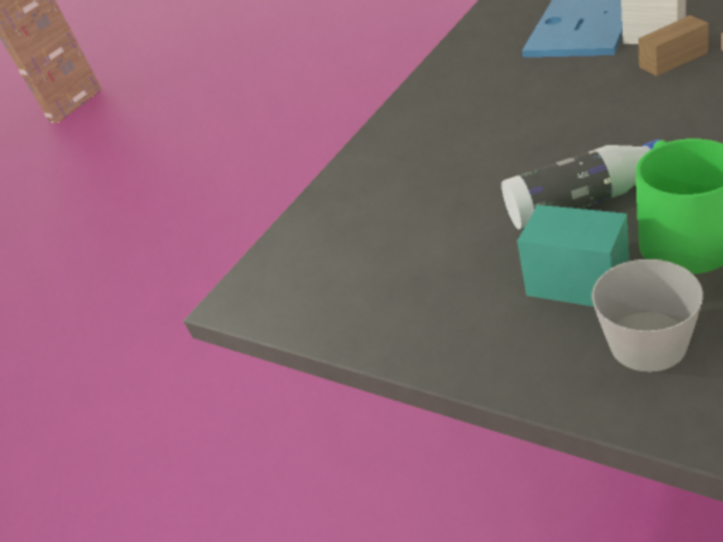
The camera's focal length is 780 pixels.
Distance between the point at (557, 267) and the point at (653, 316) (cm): 8.8
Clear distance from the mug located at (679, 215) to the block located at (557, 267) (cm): 1.9
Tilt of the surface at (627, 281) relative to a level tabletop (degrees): 80
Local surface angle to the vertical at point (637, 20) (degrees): 0
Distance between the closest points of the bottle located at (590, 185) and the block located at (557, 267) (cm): 3.8
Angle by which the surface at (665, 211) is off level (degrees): 90
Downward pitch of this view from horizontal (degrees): 39
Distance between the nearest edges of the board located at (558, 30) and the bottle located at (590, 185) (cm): 25.6
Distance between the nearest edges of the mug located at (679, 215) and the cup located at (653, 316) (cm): 4.8
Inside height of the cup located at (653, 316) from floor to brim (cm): 5.0
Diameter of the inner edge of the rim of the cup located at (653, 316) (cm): 7.8
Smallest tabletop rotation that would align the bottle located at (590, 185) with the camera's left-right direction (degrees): 12
